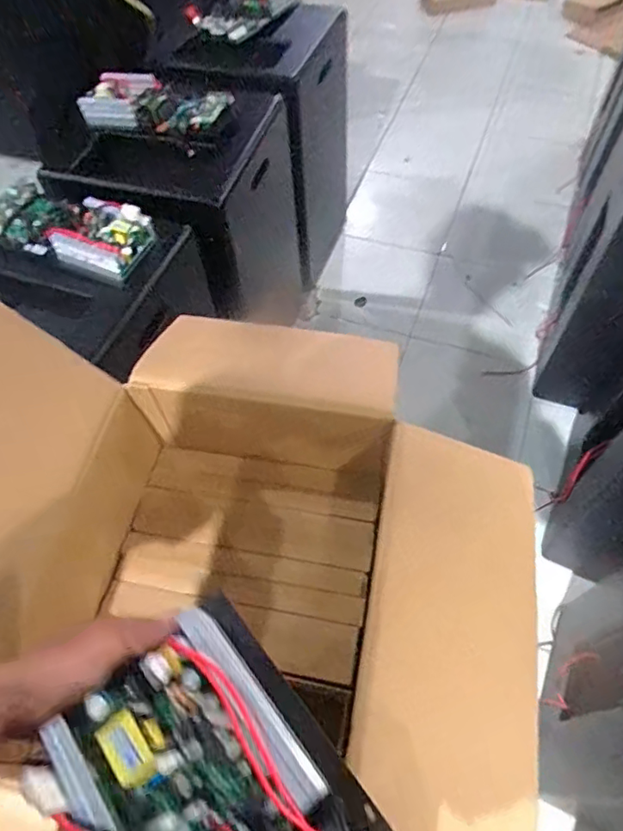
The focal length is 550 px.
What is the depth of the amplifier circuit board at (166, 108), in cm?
117.2
